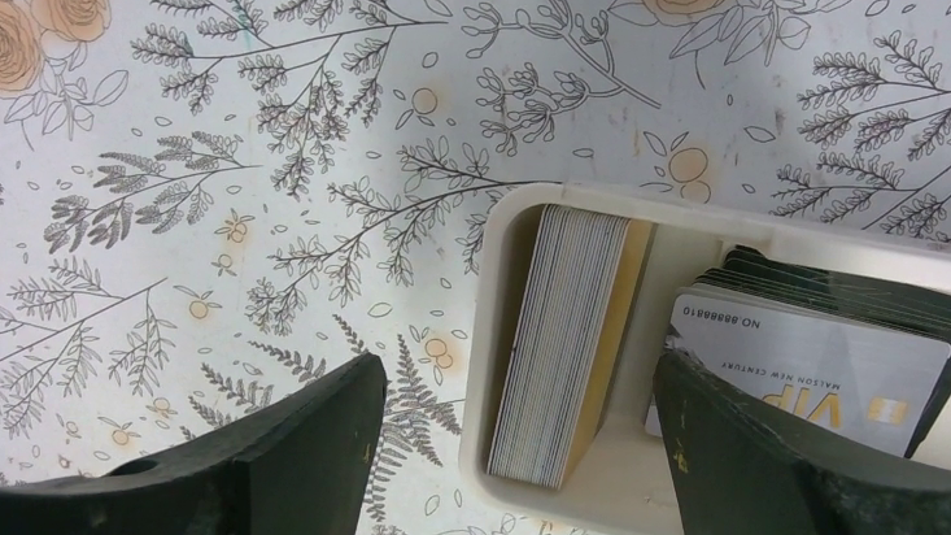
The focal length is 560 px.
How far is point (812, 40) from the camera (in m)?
0.17
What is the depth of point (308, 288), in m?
0.23
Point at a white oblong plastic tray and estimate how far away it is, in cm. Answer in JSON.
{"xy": [618, 500], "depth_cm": 17.2}
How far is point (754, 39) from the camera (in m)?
0.17
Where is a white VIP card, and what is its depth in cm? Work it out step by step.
Pixel: (846, 373)
Opposite edges: (672, 316), (927, 401)
Apparent span = sqrt((927 - 672)**2 + (401 - 316)**2) = 269 px
True span ~ 8.7 cm
Distance from the camera = focal length * true span / apparent span = 560 * 8.7 / 269 = 18.1 cm
